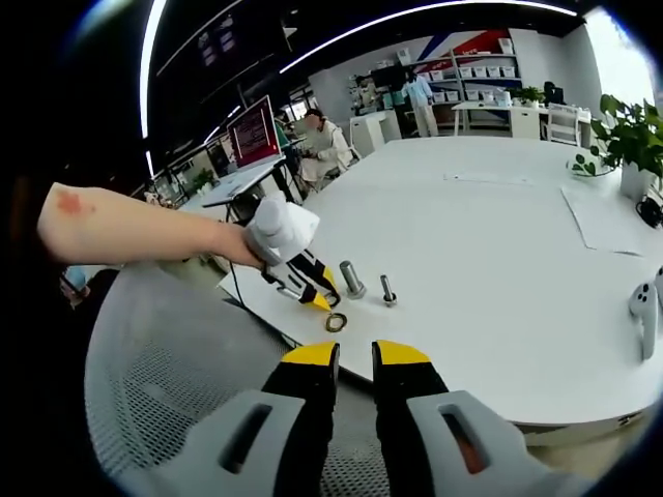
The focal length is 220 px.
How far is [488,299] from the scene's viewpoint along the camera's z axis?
0.27m

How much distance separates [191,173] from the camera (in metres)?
4.10

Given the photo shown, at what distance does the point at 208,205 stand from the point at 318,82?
5.79 metres

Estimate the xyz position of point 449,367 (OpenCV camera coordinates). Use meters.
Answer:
(0.123, 0.149, 0.216)

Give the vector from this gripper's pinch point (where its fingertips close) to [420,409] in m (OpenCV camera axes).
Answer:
(0.011, -0.004, -0.077)

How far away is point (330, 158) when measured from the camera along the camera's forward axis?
2.32 m

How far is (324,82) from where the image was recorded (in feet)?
15.22

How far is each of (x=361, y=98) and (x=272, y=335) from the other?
5.51m

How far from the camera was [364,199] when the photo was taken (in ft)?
2.14

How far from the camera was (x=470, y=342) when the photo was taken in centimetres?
22.9

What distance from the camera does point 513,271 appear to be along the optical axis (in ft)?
0.92

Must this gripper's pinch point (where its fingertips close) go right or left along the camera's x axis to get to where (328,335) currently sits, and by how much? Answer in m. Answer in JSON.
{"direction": "left", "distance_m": 0.040}

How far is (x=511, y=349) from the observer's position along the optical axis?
19.5cm

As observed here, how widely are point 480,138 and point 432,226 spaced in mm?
822

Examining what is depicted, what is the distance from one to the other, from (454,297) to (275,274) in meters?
0.26

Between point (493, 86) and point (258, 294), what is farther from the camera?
point (493, 86)

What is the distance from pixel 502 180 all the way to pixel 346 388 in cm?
64.1

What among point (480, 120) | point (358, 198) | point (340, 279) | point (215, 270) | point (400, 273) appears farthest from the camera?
point (480, 120)

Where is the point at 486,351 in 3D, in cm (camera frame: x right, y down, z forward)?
(17.3, 13.3, 20.9)

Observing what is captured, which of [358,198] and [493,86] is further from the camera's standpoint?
[493,86]

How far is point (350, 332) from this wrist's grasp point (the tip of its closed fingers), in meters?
0.19

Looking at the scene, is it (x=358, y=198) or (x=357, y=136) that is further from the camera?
(x=357, y=136)

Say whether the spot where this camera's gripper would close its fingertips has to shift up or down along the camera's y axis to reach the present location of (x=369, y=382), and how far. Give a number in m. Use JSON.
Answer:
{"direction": "down", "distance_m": 0.120}

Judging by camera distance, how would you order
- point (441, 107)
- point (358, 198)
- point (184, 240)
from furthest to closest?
point (441, 107) → point (358, 198) → point (184, 240)

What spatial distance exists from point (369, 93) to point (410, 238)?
5.05 m

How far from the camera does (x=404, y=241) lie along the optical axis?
1.420 ft

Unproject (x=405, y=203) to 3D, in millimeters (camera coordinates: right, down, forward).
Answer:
(151, -110, 554)
